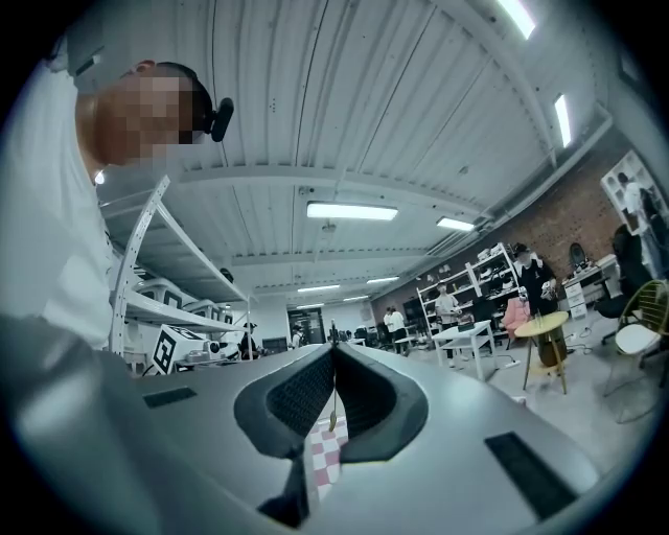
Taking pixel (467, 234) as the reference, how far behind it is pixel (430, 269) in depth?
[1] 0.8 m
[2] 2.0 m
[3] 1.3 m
3
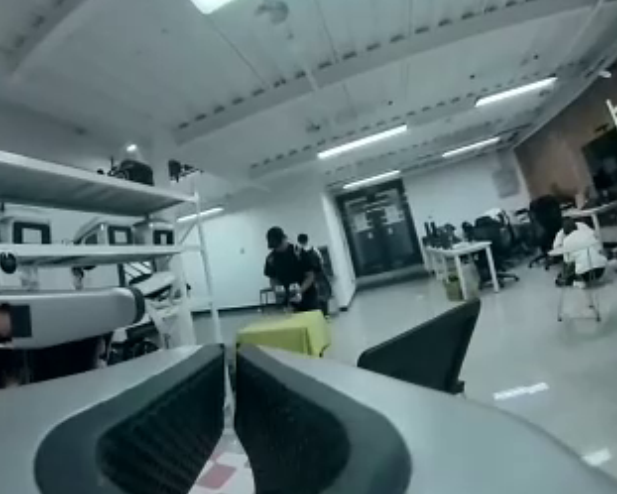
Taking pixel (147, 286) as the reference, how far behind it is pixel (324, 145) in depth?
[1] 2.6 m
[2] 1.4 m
1
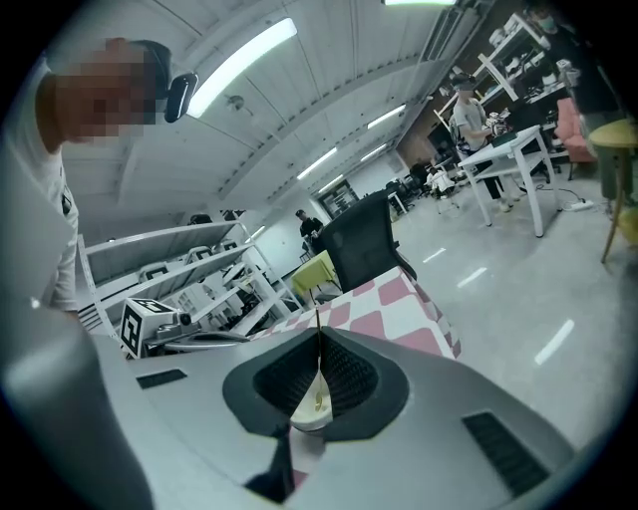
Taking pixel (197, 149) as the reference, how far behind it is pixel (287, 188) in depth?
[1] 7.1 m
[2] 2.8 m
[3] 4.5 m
2
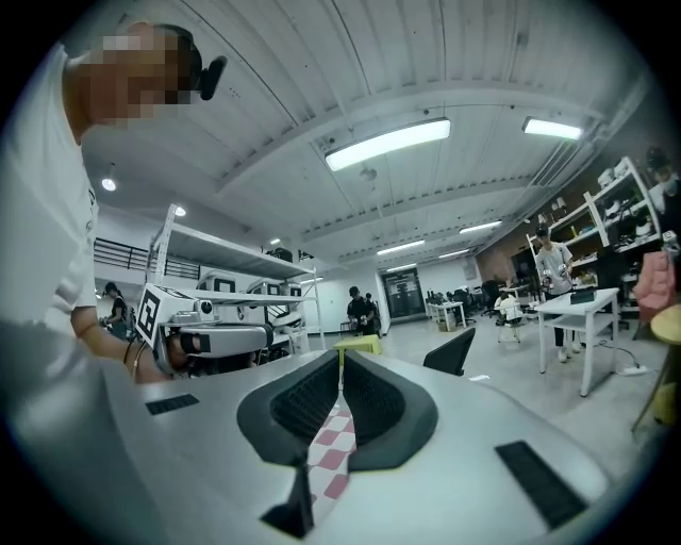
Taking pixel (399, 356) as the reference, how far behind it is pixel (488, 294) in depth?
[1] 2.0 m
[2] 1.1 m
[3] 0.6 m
2
